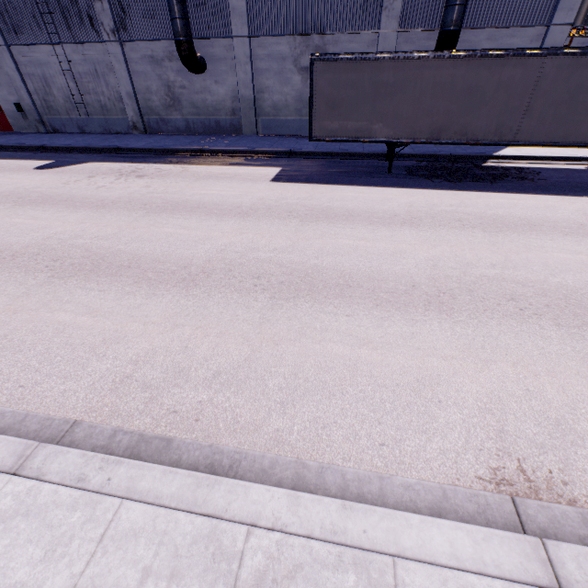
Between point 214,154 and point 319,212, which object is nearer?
point 319,212

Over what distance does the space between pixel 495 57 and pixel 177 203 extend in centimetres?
1165

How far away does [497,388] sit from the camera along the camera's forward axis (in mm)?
4047

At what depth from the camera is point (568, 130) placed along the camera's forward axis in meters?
10.5

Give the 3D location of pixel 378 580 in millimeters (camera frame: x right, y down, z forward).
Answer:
(670, 2281, 2344)

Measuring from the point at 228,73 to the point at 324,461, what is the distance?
2134 centimetres

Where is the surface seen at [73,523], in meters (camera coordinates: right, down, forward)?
(-2.00, 2.08, 2.67)

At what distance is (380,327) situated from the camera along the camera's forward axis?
5.04 m

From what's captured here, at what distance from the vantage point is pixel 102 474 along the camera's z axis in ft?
9.75

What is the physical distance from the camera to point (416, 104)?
10906 mm

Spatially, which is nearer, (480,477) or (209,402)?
(480,477)

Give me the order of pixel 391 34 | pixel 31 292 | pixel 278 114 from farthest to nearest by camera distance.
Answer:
pixel 278 114 → pixel 391 34 → pixel 31 292

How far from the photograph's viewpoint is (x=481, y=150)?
14773 millimetres

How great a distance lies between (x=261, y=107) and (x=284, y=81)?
6.65ft

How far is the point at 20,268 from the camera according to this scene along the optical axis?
6.76 metres

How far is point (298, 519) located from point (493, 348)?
386 centimetres

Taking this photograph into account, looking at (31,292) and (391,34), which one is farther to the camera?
(391,34)

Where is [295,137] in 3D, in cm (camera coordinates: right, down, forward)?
(9, -986, 1850)

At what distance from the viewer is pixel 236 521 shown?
8.71 feet

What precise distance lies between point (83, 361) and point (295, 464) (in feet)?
11.9

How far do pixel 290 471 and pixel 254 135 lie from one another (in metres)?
20.4

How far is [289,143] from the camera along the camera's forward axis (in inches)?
663

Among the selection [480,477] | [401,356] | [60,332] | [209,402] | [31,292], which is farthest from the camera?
[31,292]
